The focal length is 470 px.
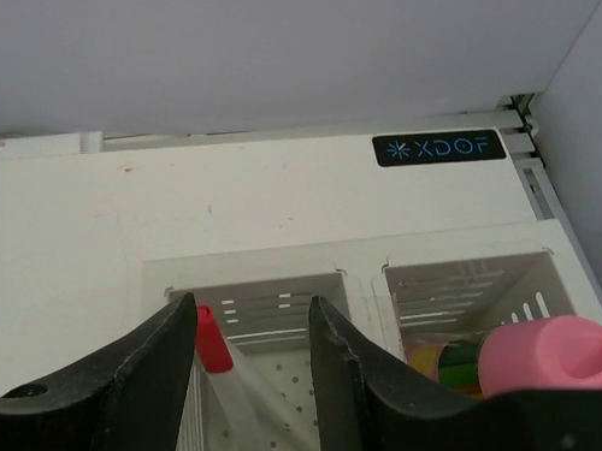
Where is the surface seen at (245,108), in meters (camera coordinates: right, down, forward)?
(-0.051, -0.105, 0.430)

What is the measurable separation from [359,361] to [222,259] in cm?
11.9

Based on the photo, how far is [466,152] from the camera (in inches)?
16.38

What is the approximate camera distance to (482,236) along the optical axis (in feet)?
0.700

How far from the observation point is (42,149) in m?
0.406

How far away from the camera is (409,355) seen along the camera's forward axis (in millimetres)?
231

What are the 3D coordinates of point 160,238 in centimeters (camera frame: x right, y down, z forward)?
(-10.7, 1.0, 35.4)

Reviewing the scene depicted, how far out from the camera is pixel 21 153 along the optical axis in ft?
1.318

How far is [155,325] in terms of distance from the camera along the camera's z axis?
0.370 ft

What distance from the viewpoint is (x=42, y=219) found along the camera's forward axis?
1.177 feet

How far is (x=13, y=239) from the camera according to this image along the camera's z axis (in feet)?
1.140

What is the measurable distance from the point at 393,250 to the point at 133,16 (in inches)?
10.62

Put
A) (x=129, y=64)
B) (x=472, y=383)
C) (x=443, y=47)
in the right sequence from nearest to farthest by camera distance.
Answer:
1. (x=472, y=383)
2. (x=129, y=64)
3. (x=443, y=47)

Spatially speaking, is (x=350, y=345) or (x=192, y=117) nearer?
(x=350, y=345)

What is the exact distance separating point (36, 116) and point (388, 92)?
1.030 feet

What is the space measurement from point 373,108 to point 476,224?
5.78 inches

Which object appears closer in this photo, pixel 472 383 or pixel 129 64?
pixel 472 383

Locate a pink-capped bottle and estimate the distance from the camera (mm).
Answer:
[554, 357], 162 mm

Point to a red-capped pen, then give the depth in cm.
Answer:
(211, 339), 18.1 cm
